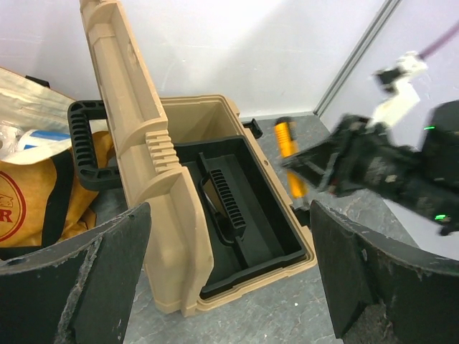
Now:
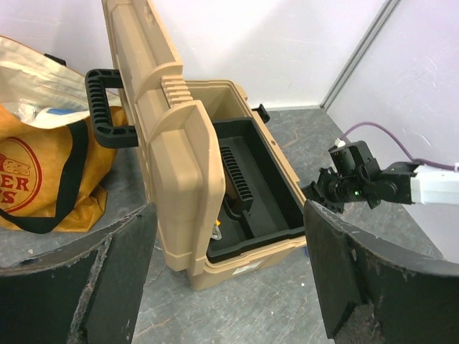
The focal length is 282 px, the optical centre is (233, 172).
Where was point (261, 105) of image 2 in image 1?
[253, 119]
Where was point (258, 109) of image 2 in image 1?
[250, 124]
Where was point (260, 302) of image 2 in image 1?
[253, 325]
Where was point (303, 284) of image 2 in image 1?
[296, 304]
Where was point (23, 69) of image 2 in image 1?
[3, 92]
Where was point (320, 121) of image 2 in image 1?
[313, 129]
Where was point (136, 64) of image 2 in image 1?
[119, 113]
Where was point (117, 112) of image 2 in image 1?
[103, 136]
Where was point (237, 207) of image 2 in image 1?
[229, 234]
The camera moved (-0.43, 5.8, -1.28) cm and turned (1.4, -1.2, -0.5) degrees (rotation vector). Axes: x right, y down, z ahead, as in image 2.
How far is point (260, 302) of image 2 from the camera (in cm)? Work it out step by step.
In image 1: (253, 325)
Lens distortion: small
With the camera's turn undone = (253, 325) rotated by (-1.4, 1.2, 0.5) degrees = (258, 335)
Disparity in y = 335 - 302 = 33 px
Pixels from centre = 335 - 172 = 163 px
Depth = (focal length * move down - pixels from centre * move ahead) / disparity = (282 * 5.8 - 163 * (-1.28)) / 33 = (1635.6 - (-208.64)) / 33 = 1844.24 / 33 = 55.9 cm
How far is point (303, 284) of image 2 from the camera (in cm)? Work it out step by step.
In image 1: (296, 304)
Lens distortion: small
With the camera's turn undone = (296, 304) rotated by (-1.4, 1.2, 0.5) degrees = (302, 314)
Disparity in y = 314 - 284 = 30 px
Pixels from centre = 314 - 172 = 142 px
Depth = (focal length * move down - pixels from centre * move ahead) / disparity = (282 * 5.8 - 142 * (-1.28)) / 30 = (1635.6 - (-181.76)) / 30 = 1817.36 / 30 = 60.6 cm
